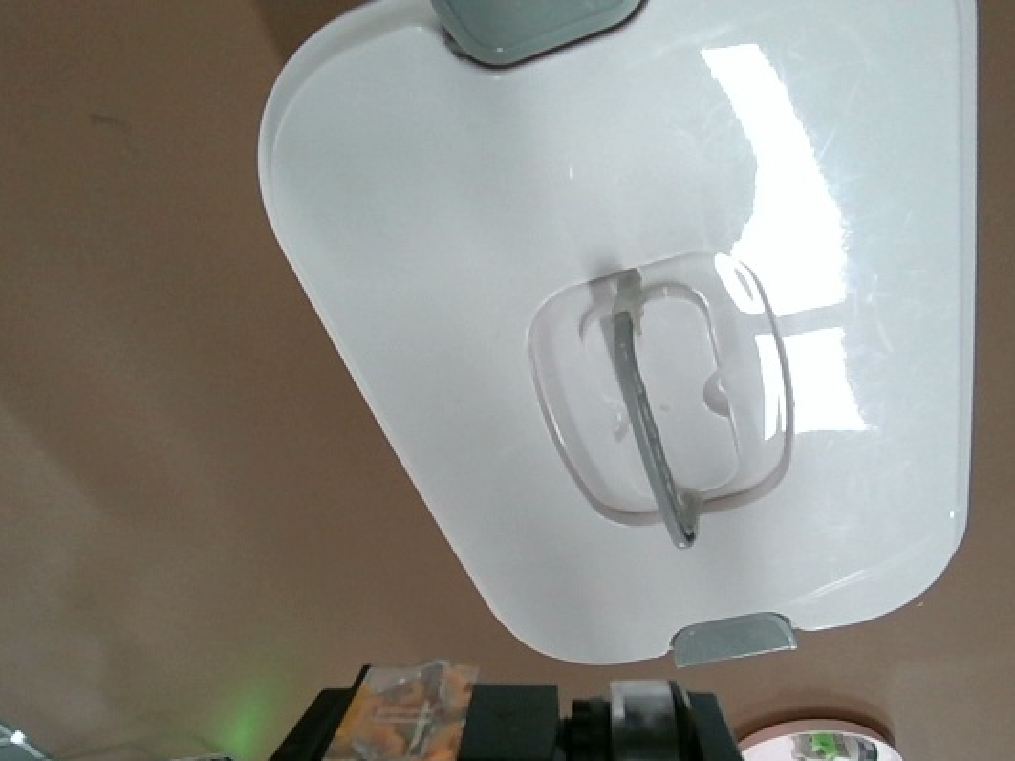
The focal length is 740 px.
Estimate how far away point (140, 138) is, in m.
0.390
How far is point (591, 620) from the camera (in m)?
0.391
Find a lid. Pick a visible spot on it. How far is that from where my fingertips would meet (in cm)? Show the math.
Where the fingertips would meet: at (517, 747), depth ≈ 16.4 cm
Lid: at (637, 278), depth ≈ 26.7 cm
Forward = object depth − fingertip depth = 26.7 − 16.4 = 10.3 cm
Right of the fingertips ≈ 3.7 cm
Down from the fingertips ≈ -13.0 cm
Distance = √(forward² + right² + down²) = √(10.3² + 3.7² + (-13.0)²) = 17.0 cm
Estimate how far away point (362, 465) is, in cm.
52.5
